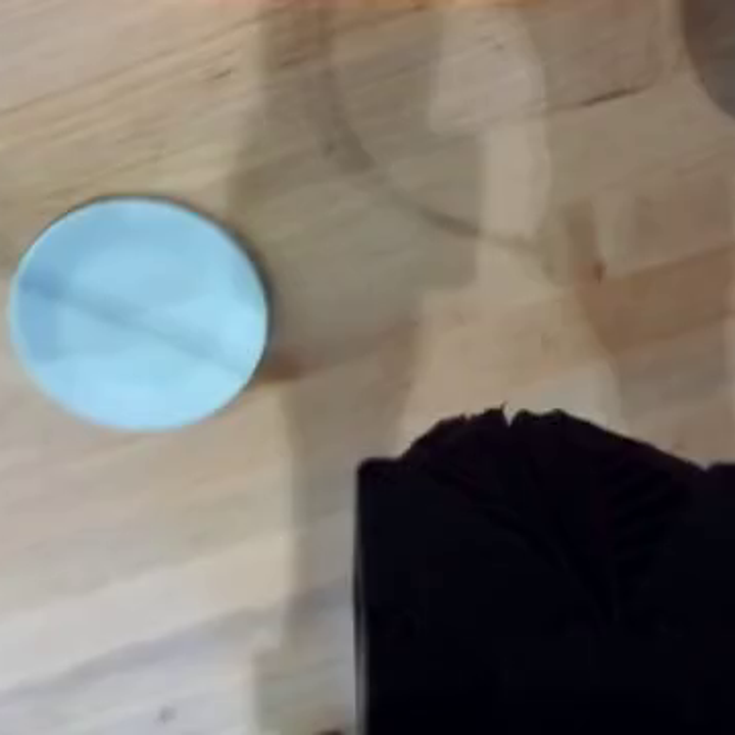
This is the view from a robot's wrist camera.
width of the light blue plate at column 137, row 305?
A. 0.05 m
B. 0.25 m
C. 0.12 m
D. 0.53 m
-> C.
